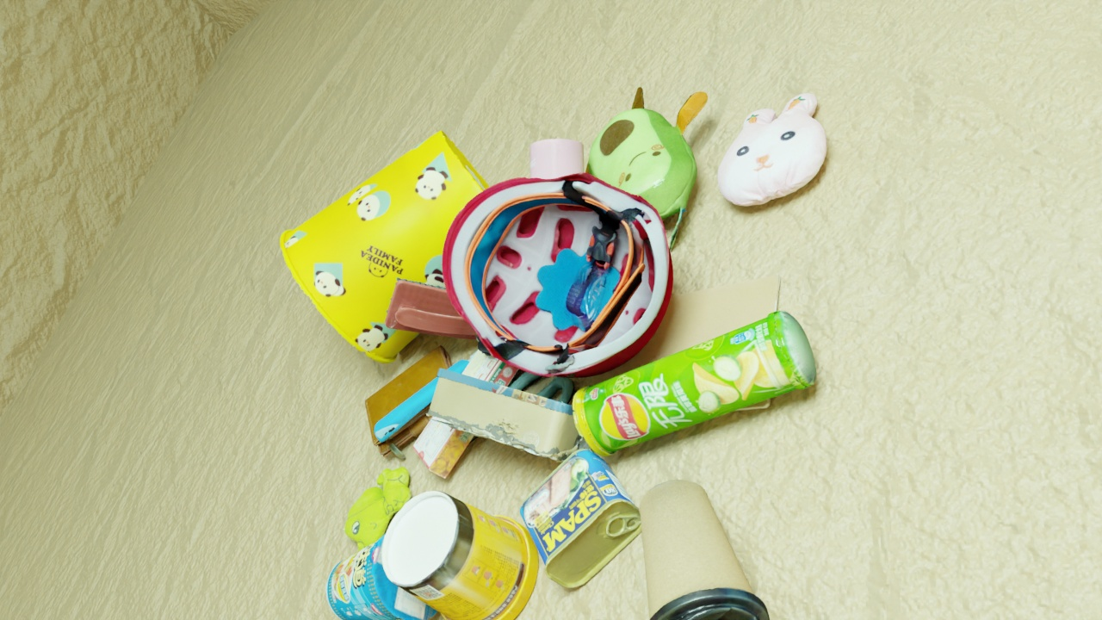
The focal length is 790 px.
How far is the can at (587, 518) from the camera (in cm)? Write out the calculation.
Edges: (539, 557), (619, 482)
True size parallel to the image plane ≈ 10.3 cm
Size in pixels = sqrt((619 - 539)^2 + (557 - 482)^2) = 110 px
Distance = focal length * true size / size in pixels = 790 * 10.3 / 110 = 74.0 cm
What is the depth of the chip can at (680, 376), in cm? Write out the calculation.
Edges: (579, 434), (809, 342)
True size parallel to the image plane ≈ 22.8 cm
Size in pixels = sqrt((809 - 579)^2 + (434 - 342)^2) = 248 px
Distance = focal length * true size / size in pixels = 790 * 22.8 / 248 = 72.6 cm
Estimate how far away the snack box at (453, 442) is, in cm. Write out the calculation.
Edges: (497, 359), (426, 467)
True size parallel to the image plane ≈ 15.4 cm
Size in pixels = sqrt((497 - 426)^2 + (467 - 359)^2) = 129 px
Distance = focal length * true size / size in pixels = 790 * 15.4 / 129 = 94.3 cm
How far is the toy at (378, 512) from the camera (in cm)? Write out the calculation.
Edges: (408, 471), (350, 538)
True size parallel to the image plane ≈ 10.7 cm
Size in pixels = sqrt((408 - 350)^2 + (538 - 471)^2) = 89 px
Distance = focal length * true size / size in pixels = 790 * 10.7 / 89 = 95.0 cm
